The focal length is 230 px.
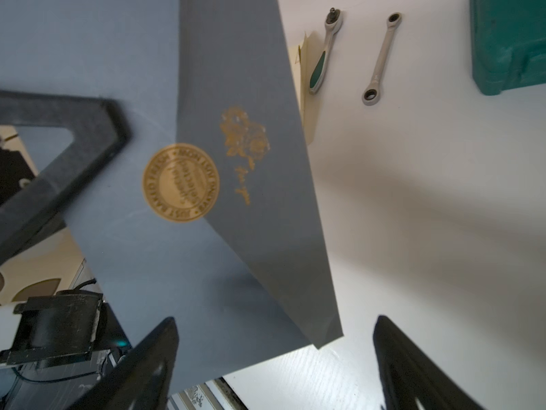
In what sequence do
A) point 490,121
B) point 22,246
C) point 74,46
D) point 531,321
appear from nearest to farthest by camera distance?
1. point 74,46
2. point 22,246
3. point 531,321
4. point 490,121

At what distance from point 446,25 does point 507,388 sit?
355 millimetres

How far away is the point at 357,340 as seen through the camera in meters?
0.232

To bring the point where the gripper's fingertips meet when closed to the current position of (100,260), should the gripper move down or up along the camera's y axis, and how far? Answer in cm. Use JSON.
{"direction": "up", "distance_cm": 2.6}

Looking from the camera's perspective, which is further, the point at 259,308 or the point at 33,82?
the point at 259,308

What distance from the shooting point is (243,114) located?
0.274 ft

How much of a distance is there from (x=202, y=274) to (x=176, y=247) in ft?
0.060

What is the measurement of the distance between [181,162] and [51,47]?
0.050m

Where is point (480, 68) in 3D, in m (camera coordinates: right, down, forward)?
(0.202, -0.124, 0.220)

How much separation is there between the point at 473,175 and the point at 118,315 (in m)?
0.304

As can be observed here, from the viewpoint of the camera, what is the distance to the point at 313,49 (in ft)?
1.301

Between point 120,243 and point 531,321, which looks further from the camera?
point 531,321

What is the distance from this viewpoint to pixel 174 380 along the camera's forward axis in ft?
0.439

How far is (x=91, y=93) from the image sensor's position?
7.6cm

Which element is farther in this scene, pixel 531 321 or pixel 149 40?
pixel 531 321

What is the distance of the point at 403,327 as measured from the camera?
8.51 inches

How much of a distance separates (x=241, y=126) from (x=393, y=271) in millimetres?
219

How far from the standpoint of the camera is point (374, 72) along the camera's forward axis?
31.0cm

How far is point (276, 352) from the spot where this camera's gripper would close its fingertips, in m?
0.056

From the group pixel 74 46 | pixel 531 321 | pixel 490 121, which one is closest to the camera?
pixel 74 46

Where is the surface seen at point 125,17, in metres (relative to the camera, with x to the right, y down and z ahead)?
(-0.046, -0.055, 0.071)

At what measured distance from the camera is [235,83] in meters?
0.079

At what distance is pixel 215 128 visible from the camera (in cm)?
8.3

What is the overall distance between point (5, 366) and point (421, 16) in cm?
64.6

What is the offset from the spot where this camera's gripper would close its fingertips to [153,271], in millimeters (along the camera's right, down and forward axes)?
(-57, -20, 13)

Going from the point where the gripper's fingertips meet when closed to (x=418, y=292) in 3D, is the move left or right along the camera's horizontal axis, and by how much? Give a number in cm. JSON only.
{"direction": "right", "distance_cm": 13.7}

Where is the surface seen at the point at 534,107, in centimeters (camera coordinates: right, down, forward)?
(24.7, -8.6, 21.5)
